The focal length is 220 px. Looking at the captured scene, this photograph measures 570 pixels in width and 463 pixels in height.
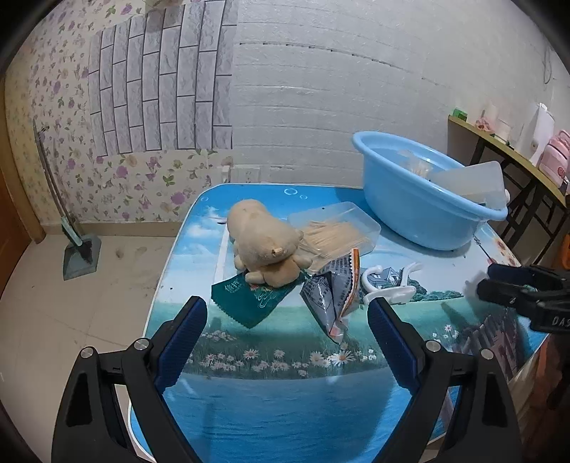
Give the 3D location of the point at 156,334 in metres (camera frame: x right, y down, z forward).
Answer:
(-0.052, 0.039, 0.071)

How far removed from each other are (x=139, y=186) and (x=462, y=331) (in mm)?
1104

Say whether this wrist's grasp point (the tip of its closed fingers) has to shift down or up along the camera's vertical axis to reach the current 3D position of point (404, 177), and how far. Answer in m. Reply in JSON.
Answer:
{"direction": "up", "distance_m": 0.093}

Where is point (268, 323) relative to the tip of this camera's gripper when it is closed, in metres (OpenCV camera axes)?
(-0.013, 0.031, 0.030)

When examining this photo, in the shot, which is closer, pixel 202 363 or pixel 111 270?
pixel 202 363

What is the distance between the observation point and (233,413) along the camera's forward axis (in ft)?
0.34

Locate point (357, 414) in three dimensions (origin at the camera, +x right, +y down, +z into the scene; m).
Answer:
(0.048, 0.119, 0.106)

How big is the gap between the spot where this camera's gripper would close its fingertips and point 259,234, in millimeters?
42

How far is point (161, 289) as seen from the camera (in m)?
0.17

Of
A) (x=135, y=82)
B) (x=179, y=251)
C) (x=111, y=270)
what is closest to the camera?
(x=179, y=251)

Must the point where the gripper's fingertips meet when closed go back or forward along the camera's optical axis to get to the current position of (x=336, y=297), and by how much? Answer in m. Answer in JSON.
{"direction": "forward", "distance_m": 0.020}

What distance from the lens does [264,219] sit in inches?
6.28

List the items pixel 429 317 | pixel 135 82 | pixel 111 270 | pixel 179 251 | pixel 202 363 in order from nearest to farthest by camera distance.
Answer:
pixel 202 363, pixel 429 317, pixel 179 251, pixel 135 82, pixel 111 270

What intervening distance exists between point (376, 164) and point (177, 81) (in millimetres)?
734

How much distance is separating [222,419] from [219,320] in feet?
0.26

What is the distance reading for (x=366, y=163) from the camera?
252 mm

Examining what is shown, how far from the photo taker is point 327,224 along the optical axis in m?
0.24

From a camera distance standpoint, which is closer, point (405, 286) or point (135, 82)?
point (405, 286)

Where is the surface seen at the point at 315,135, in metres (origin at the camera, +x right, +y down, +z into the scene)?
(0.104, -0.374, 0.729)

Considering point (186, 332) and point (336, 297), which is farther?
point (336, 297)

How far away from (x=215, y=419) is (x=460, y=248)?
361 millimetres

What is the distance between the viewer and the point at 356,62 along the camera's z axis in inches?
21.10

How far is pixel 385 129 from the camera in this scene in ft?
2.33

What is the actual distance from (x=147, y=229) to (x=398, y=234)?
1.09 meters

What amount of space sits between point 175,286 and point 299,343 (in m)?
0.12

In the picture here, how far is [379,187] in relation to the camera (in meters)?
0.24

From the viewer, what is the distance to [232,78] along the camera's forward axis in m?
0.57
